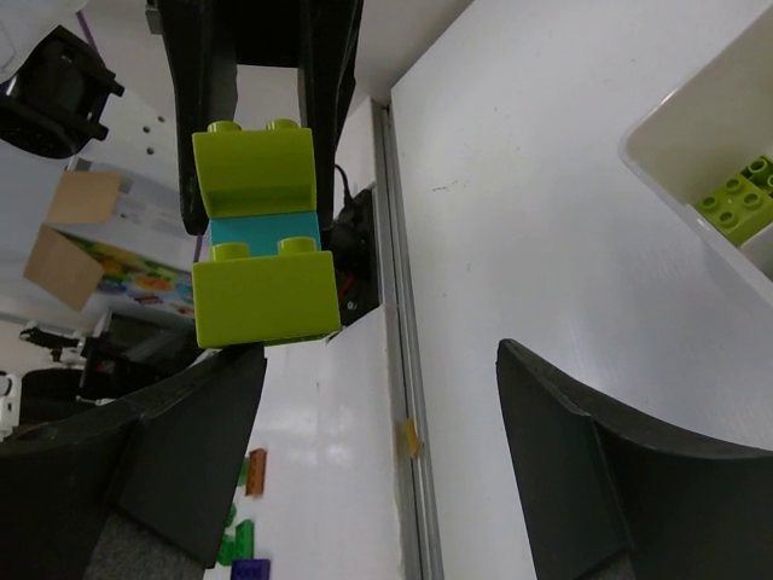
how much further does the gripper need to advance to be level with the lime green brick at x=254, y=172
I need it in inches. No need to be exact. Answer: 1
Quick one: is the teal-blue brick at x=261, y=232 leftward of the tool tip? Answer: Yep
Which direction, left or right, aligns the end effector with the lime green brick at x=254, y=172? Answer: left
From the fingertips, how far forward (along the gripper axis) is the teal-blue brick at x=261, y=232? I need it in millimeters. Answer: 17
